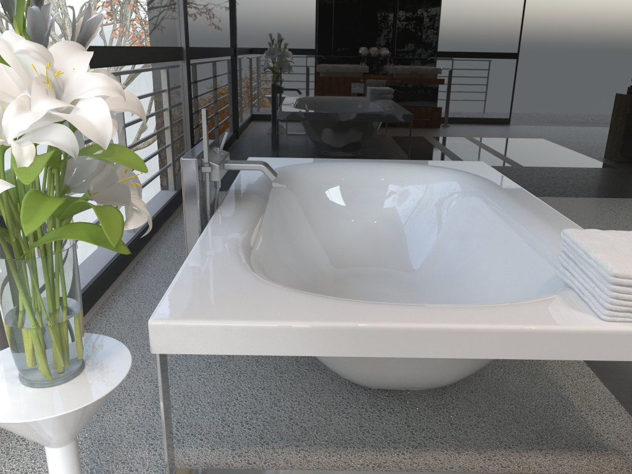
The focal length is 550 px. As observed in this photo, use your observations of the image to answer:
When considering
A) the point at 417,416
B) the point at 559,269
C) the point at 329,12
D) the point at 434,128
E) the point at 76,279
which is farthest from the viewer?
the point at 434,128

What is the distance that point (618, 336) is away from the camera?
48.7 inches

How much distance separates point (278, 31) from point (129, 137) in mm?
1302

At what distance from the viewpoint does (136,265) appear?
9.37 feet

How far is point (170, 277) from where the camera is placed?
2.71 m

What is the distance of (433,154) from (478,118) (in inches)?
16.6

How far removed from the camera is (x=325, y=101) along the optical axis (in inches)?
162

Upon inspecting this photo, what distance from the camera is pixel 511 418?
1718mm

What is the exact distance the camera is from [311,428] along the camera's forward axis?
5.43ft

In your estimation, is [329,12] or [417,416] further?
[329,12]

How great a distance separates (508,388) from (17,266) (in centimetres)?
157

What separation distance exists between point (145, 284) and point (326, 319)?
1.62m

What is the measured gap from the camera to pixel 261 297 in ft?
4.42

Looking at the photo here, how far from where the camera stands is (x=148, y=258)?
9.68 feet

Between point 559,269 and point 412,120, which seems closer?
point 559,269

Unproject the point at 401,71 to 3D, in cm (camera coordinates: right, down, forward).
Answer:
(63, -119, 406)

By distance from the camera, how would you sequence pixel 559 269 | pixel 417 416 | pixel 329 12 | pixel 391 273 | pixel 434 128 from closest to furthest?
pixel 559 269 < pixel 417 416 < pixel 391 273 < pixel 329 12 < pixel 434 128

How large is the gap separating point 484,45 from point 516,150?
2.74 feet

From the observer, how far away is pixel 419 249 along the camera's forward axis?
2783 mm

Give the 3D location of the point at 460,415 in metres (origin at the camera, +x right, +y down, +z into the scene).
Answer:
(0.46, 0.58, 1.73)

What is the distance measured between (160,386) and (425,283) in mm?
1555

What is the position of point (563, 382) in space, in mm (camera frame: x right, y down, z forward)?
(861, 528, 1907)

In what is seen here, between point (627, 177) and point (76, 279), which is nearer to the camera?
point (76, 279)
